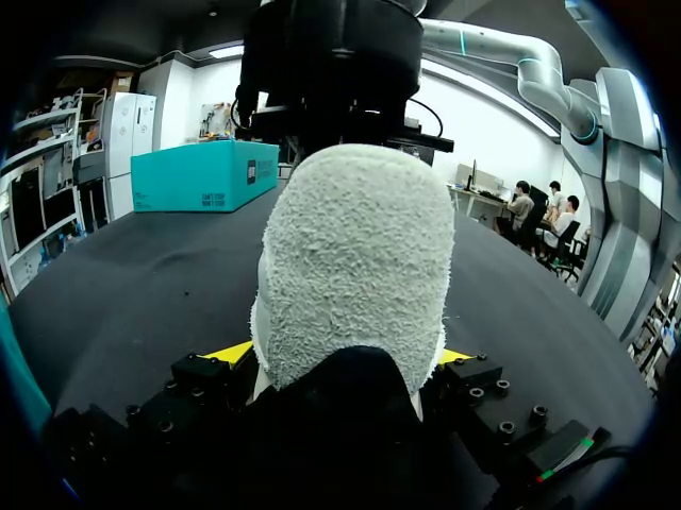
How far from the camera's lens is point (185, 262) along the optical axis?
0.694 feet

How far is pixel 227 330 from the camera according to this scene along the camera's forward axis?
0.459 feet

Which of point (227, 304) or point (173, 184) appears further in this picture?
point (173, 184)

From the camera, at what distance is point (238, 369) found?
7.6cm

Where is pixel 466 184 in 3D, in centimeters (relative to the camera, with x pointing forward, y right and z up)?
(278.8, 187.7, 111.8)

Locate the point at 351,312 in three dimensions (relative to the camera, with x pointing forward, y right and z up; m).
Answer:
(0.065, 0.004, -0.015)

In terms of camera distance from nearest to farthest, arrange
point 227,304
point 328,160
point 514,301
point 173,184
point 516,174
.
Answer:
point 328,160
point 227,304
point 514,301
point 173,184
point 516,174

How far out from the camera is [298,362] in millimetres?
67

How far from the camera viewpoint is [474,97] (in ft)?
7.84

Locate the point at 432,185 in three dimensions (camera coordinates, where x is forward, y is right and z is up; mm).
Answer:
(61, 28, 23)

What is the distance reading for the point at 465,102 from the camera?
2.45 m

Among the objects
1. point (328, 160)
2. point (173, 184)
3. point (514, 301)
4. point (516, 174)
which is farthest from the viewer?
point (516, 174)

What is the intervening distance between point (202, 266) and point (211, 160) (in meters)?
0.25

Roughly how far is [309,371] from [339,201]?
0.05 m

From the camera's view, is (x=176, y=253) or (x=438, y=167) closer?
(x=176, y=253)

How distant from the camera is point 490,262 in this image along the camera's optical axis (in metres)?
0.31

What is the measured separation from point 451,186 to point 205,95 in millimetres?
3913

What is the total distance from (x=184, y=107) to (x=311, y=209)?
396.8 centimetres

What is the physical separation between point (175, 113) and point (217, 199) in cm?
346.1

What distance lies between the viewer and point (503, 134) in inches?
102.91

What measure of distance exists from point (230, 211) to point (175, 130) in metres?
3.44

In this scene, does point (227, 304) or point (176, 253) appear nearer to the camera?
point (227, 304)

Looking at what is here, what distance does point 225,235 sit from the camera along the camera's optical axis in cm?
29.2
